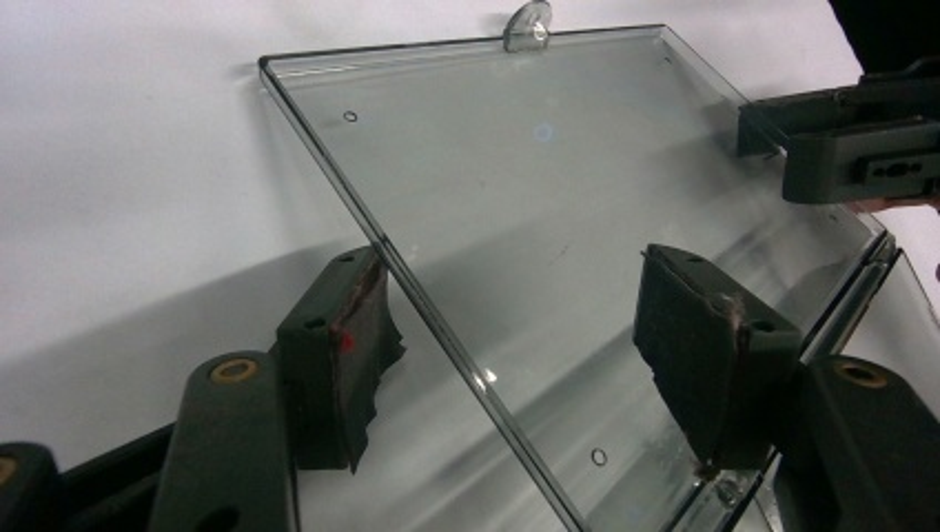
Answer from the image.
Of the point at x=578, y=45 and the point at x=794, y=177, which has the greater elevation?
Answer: point at x=794, y=177
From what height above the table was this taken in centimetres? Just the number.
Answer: 10.3
